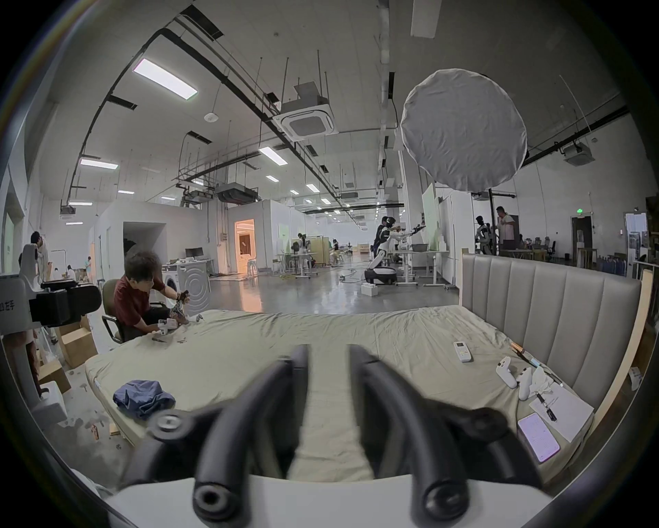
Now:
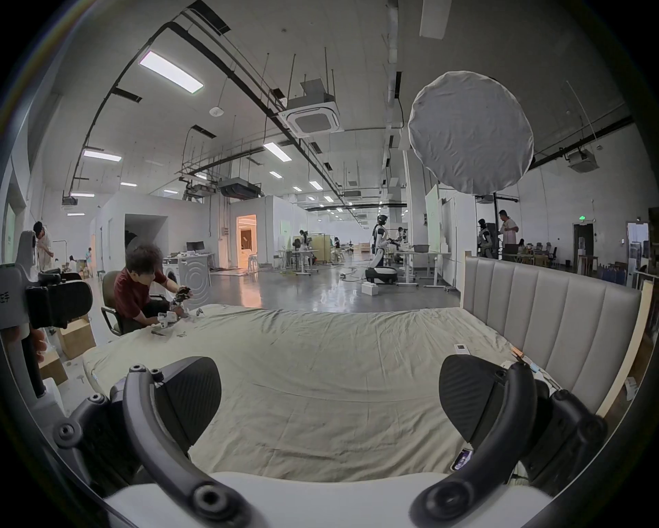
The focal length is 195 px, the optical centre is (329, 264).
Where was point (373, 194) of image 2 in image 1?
[370, 194]
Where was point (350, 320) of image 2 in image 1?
[349, 322]
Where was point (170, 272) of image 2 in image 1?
[169, 279]
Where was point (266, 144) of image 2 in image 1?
[261, 149]
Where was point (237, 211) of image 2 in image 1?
[235, 216]
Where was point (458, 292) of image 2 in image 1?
[458, 290]
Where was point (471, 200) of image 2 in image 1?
[467, 197]
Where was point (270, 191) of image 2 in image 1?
[267, 196]
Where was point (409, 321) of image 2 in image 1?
[408, 320]
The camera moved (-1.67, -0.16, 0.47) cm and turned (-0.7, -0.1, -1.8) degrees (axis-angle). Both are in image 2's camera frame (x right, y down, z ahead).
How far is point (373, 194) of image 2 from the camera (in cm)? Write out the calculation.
Same point in image 1: (370, 194)
Lens distortion: small
With the camera's turn undone = (370, 194) rotated by (0.7, 0.1, 1.8) degrees = (373, 193)
Disparity in y = 193 − 194 = -1 px, too small to triangulate
Depth by eye ≈ 781.7 cm
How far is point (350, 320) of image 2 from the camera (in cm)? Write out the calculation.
Same point in image 1: (349, 322)
Lens distortion: small
With the camera's turn undone = (349, 322) rotated by (0.7, 0.1, 1.8) degrees = (347, 320)
Disparity in x = 347 − 350 = -3 px, too small to triangulate
Depth by eye ≈ 109.3 cm
